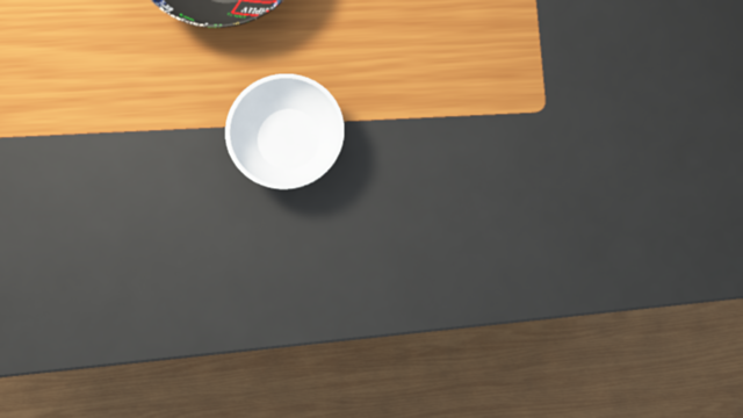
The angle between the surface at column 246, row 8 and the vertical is 57 degrees.
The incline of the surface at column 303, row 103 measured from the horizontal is 42 degrees.
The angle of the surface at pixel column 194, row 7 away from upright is 56 degrees.
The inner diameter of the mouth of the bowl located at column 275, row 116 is 3.3 inches.
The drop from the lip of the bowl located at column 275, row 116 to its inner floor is 1.0 inches.
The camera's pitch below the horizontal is 81 degrees.
